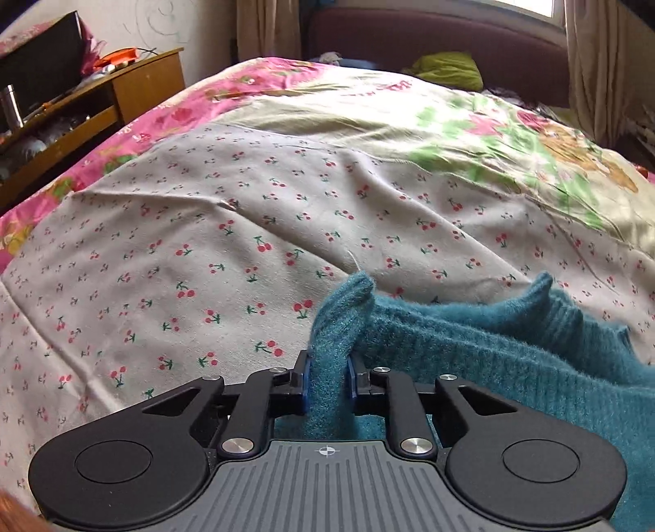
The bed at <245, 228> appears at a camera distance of 249 millimetres.
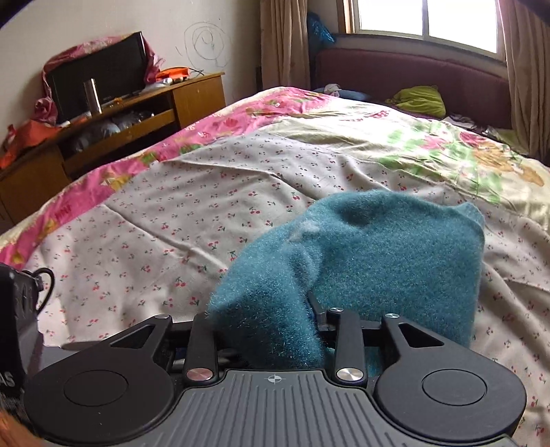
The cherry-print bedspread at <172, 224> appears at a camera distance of 387 millimetres.
